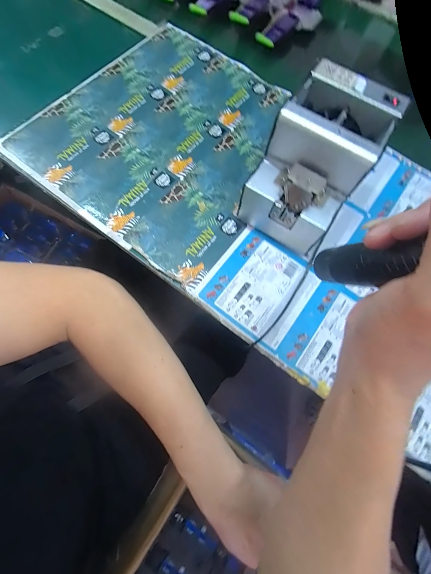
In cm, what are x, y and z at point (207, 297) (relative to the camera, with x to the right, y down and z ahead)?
(-1.2, 1.5, 36.8)

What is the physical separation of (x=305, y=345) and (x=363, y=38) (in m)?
0.948

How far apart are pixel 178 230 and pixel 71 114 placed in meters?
0.316

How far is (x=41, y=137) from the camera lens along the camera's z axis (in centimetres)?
44.2

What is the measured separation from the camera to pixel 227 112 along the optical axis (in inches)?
19.08

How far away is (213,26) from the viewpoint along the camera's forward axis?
0.592 metres

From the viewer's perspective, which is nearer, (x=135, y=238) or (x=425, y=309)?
(x=425, y=309)

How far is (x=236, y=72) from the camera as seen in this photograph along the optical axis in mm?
515

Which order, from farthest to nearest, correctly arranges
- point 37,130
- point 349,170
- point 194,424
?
point 37,130 → point 349,170 → point 194,424

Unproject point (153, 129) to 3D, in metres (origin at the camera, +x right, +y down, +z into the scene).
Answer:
(-0.113, -0.289, 0.460)

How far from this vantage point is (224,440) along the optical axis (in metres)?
0.251

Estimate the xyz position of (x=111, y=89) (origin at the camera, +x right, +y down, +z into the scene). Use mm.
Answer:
(-203, -386, 488)

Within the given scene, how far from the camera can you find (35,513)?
0.887ft

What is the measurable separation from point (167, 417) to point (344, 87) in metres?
0.424

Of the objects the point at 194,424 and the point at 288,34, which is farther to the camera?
the point at 288,34

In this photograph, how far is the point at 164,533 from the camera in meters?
0.356

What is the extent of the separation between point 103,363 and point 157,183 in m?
0.317

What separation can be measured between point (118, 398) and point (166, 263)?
0.817ft

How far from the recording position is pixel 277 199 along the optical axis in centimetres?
33.0

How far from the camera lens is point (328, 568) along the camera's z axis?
166 millimetres

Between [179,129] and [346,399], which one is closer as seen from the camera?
[346,399]

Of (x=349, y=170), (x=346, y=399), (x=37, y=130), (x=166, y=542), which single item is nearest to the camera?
(x=346, y=399)

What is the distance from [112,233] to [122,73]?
36.7 centimetres
